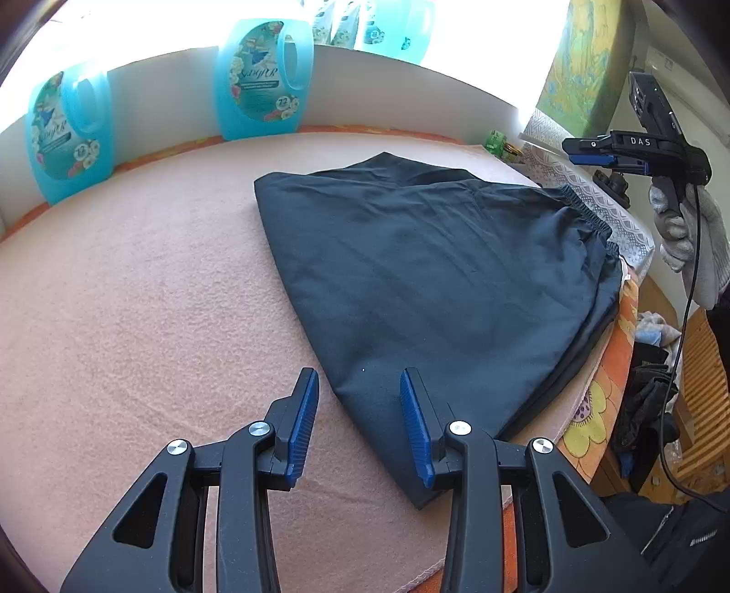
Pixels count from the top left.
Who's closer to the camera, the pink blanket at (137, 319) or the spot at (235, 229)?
pink blanket at (137, 319)
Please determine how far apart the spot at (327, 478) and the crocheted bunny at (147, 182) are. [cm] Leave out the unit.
Not in view.
